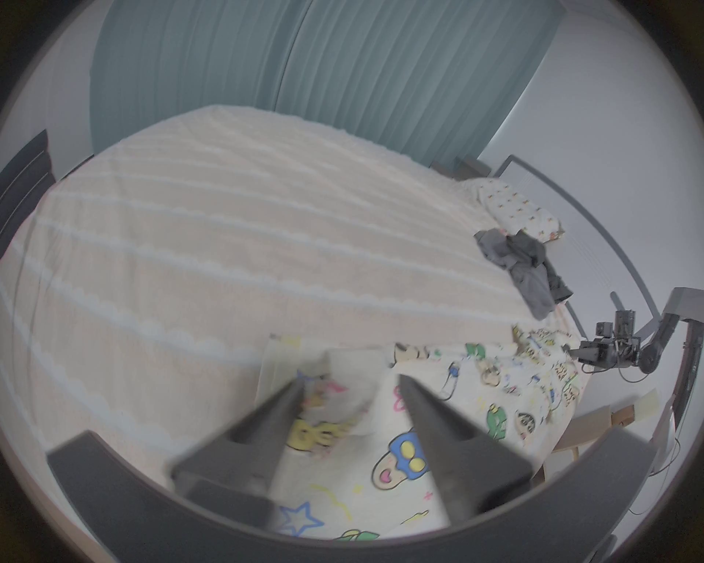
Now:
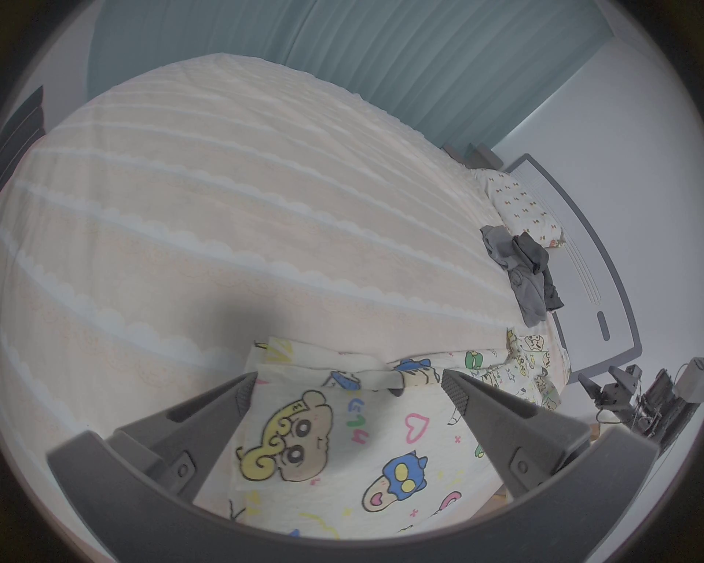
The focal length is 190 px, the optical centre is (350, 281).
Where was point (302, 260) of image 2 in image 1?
[306, 276]
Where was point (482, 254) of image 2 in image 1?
[477, 257]
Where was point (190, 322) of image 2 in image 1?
[219, 327]
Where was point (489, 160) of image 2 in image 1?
[477, 169]
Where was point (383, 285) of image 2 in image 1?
[377, 292]
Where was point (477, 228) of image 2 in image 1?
[470, 235]
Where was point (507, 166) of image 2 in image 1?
[495, 172]
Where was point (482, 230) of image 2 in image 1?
[476, 236]
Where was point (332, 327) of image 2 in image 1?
[335, 327]
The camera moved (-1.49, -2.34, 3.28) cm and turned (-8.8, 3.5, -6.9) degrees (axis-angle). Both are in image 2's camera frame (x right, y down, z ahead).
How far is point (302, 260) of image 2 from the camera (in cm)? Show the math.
Same point in image 1: (306, 276)
Lens distortion: small
Without the rotation = (306, 276) rotated by (8.8, -3.5, 6.9) degrees = (295, 240)
Shift in y = 240 - 260 = -20 px
Pixels from centre = 240 - 281 = -41 px
Depth = (focal length * move down - pixels from centre * move ahead) / shift = (190 * (-2.34) - (-41) * 3.28) / (-20) = (-444.6 - (-134.48)) / (-20) = -310.12 / (-20) = 15.5 cm
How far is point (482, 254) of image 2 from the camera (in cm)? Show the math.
Same point in image 1: (477, 257)
Lens distortion: too large to triangulate
Depth by eye ~ 40.8 cm
